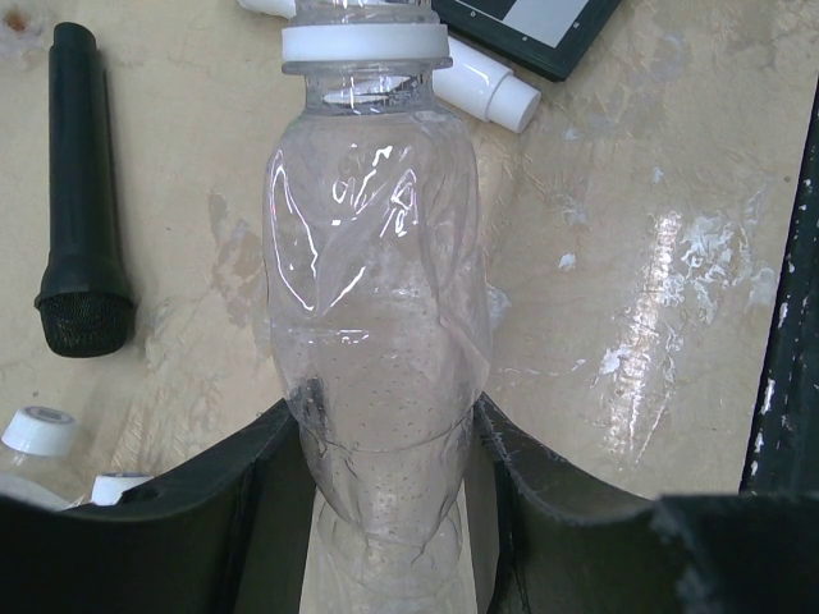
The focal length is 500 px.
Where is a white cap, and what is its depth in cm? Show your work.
Pixel: (41, 431)
Endpoints: (34, 454), (45, 408)
Size in pixels = √((45 - 34)² + (454 - 408)²) = 47 px
Real size ≈ 2.5 cm
Distance = focal length · real size / size in pixels = 500 · 2.5 / 47 = 26.6 cm
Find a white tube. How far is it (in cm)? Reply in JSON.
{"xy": [479, 86], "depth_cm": 27.6}
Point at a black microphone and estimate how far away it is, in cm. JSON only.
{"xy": [83, 303], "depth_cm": 28.1}
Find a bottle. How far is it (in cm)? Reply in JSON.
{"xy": [374, 250], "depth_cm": 8.7}
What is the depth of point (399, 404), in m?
0.09
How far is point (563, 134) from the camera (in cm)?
29.2
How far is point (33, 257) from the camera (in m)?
0.34
